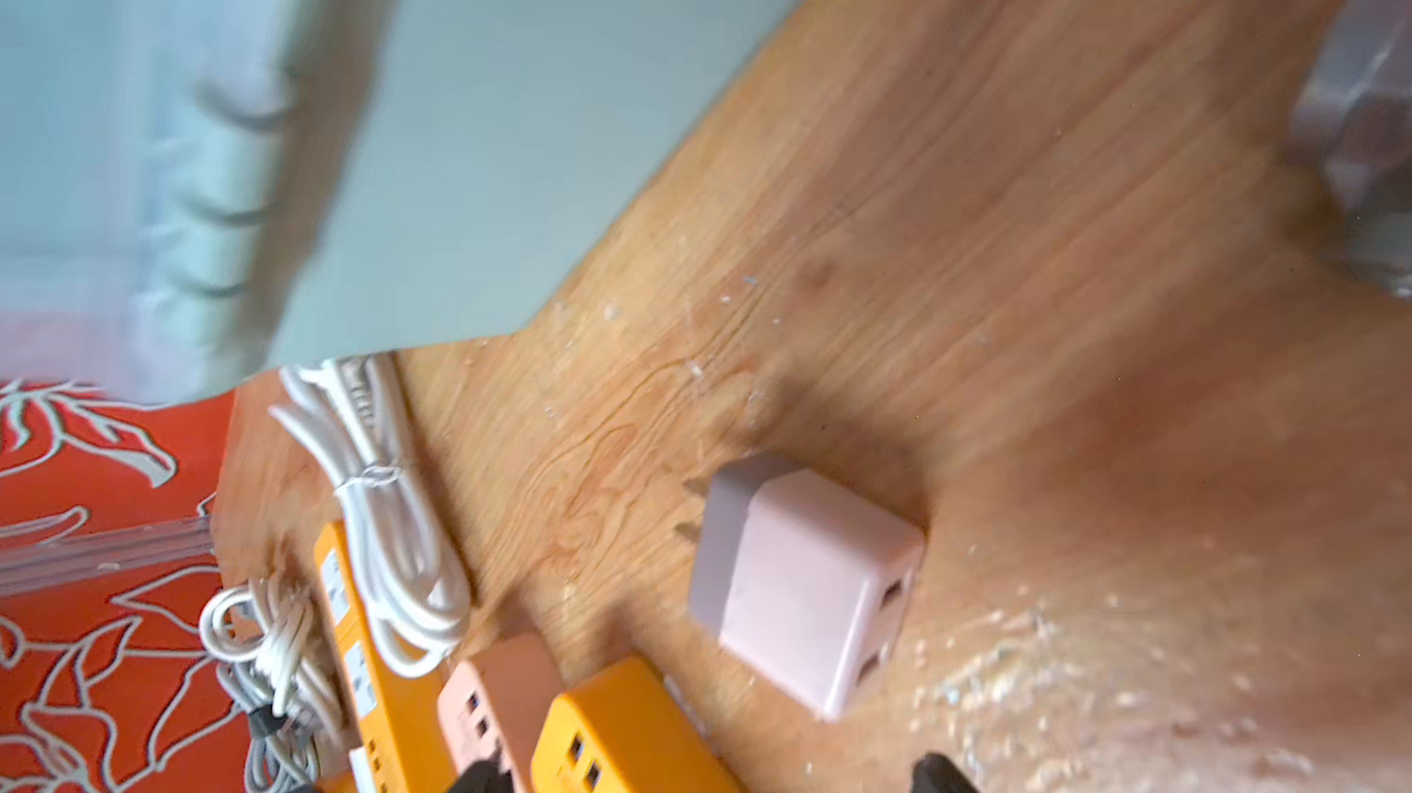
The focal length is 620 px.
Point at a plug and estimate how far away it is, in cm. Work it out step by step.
Pixel: (803, 584)
Edge pixels: (748, 664), (844, 487)
Size in pixels = sqrt((844 - 748)**2 + (664 - 487)**2) = 201 px
Real size ~ 4.4 cm
Distance = focal length * real size / size in pixels = 620 * 4.4 / 201 = 13.6 cm
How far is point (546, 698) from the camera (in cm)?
24.2
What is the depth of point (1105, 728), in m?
0.12
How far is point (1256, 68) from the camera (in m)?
0.10
